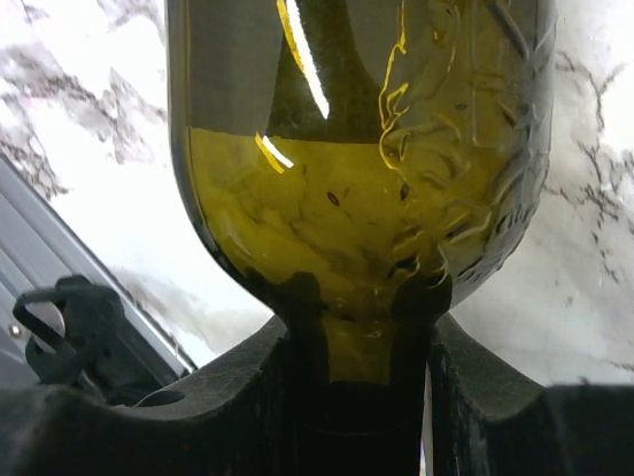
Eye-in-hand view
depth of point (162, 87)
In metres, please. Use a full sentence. Point (162, 87) sits 0.247 m from the camera.
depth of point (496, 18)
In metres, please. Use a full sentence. Point (496, 18) sits 0.081 m from the camera.
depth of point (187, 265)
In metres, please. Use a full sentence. Point (187, 265) sits 0.255 m from the camera.
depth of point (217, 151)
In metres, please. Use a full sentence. Point (217, 151) sits 0.092 m from the camera.
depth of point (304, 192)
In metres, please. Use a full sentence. Point (304, 192) sits 0.085 m from the camera.
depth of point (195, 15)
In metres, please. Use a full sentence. Point (195, 15) sits 0.090 m from the camera.
